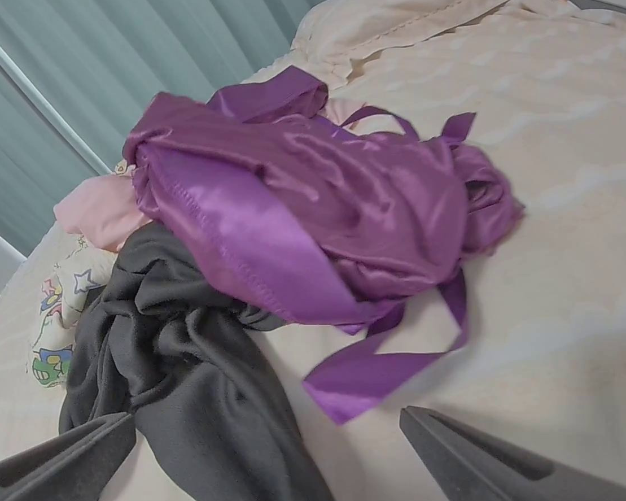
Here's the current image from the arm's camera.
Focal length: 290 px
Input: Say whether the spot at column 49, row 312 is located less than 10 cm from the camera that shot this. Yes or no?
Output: no
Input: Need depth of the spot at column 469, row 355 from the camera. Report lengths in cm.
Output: It's 11.2 cm away.
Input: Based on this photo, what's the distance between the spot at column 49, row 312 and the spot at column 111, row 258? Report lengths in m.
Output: Best guess: 0.089 m.
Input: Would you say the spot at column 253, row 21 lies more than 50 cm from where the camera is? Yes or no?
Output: yes
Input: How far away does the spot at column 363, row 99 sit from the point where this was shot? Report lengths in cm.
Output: The depth is 32.4 cm.
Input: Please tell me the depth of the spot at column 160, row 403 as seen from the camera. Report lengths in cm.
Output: That's 14.2 cm.
